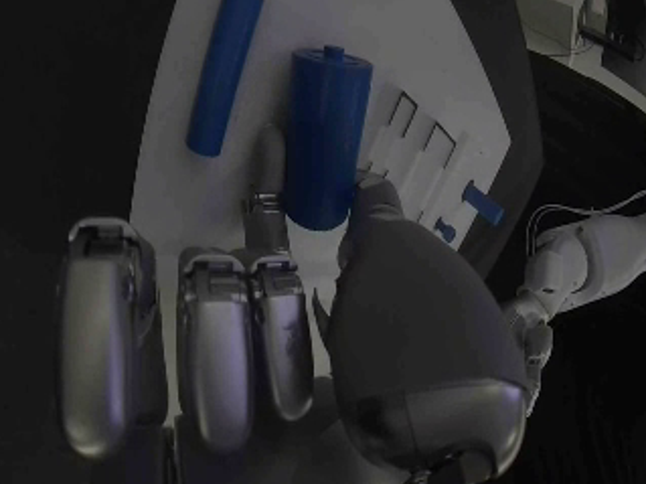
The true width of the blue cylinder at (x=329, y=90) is 2.9 cm.
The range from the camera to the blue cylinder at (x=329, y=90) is 9.6 cm.
